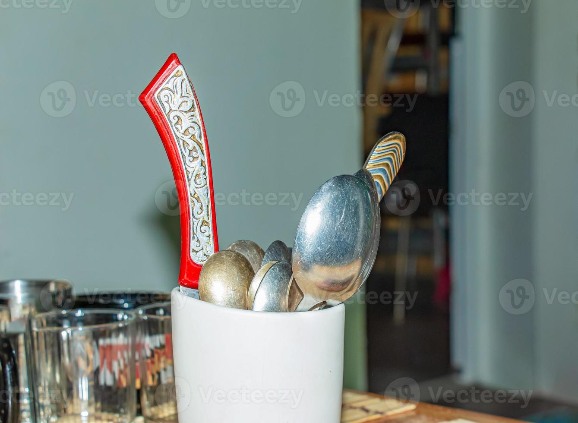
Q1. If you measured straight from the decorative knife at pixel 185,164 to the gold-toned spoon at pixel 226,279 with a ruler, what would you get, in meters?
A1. Around 0.076 meters, point to point.

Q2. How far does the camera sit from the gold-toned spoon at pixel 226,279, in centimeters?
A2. About 47.5 centimeters from the camera.

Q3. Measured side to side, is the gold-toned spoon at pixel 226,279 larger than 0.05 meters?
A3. No.

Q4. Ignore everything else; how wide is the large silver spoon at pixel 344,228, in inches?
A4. 1.6 inches

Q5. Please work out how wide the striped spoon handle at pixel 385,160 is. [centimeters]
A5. About 1.9 centimeters across.

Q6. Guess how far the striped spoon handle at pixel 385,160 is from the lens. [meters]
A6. Close to 0.509 meters.

